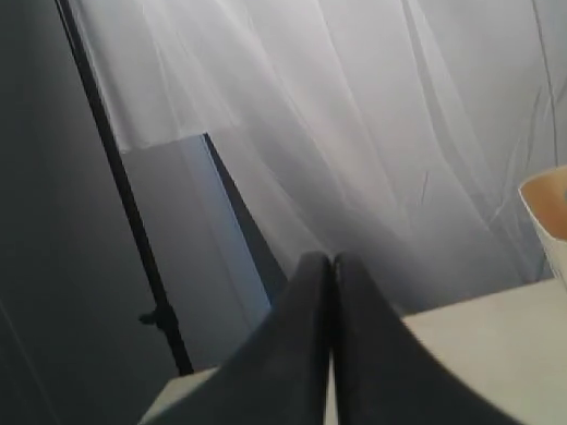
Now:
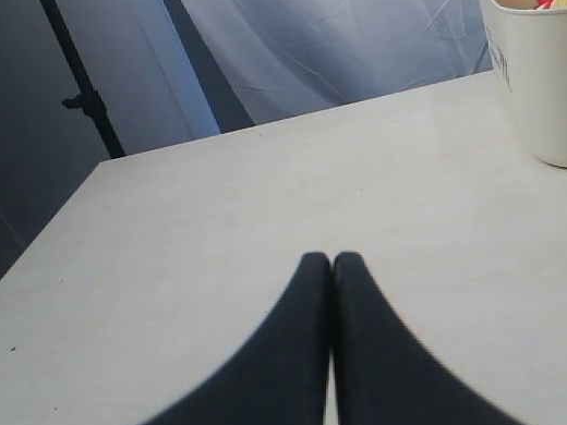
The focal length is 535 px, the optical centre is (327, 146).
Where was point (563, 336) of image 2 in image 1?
out of view
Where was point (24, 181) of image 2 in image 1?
[89, 394]
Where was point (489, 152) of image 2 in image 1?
[565, 375]
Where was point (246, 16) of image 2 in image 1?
[310, 227]
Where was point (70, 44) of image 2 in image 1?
[153, 261]
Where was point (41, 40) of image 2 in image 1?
[124, 255]
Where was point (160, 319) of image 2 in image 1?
out of view
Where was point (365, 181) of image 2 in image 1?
hidden
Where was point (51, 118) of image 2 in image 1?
[124, 328]
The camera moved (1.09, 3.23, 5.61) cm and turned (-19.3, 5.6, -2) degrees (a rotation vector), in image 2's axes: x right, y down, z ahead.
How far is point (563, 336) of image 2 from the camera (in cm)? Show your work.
Match in image 1: out of view, so can't triangulate
Estimated depth ~ 31.9 cm
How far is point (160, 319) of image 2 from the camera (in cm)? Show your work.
Match in image 1: out of view, so can't triangulate
Estimated depth ~ 43.3 cm
